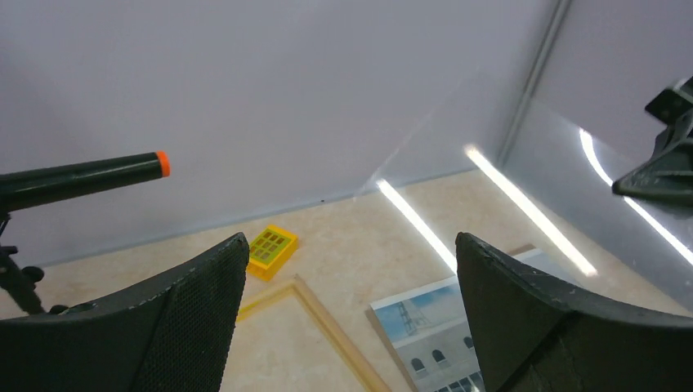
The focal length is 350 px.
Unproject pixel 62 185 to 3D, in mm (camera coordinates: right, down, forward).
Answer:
(-293, -10, 353)

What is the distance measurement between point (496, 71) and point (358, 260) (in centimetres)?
56.3

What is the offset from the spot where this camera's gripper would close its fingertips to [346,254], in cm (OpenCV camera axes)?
(-1.2, 9.2, 52.9)

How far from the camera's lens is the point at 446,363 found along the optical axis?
517 millimetres

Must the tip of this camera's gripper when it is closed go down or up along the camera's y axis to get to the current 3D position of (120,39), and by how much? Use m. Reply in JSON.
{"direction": "up", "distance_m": 0.239}

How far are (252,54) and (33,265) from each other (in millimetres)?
519

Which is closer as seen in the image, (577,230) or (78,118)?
(78,118)

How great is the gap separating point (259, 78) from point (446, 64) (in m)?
0.407

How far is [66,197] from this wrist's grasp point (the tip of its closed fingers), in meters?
0.365

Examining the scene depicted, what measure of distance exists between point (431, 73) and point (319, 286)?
50.0 cm

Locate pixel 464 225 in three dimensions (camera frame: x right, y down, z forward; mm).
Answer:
(247, 65, 776)

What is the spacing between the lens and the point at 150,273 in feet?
1.968

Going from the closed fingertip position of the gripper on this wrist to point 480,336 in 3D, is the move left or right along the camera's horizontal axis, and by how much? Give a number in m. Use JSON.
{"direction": "right", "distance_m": 0.043}

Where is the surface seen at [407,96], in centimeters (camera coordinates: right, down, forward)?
(11.9, -21.6, 76.7)

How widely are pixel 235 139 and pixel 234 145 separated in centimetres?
1.3

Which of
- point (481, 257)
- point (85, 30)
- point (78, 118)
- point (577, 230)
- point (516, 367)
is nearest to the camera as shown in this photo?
point (516, 367)

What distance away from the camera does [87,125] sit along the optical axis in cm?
52.9

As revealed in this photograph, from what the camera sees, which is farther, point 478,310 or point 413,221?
point 413,221

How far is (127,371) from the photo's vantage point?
68 mm

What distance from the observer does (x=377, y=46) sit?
669 mm

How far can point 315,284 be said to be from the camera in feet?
2.016

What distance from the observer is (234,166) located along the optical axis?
67.9 cm

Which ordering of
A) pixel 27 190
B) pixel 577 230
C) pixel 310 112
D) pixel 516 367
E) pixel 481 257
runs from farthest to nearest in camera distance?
pixel 577 230 > pixel 310 112 > pixel 27 190 > pixel 481 257 > pixel 516 367

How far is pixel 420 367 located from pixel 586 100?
696mm

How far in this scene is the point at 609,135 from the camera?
30.07 inches

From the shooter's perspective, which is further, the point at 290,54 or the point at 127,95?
the point at 290,54

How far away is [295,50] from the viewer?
0.605 metres
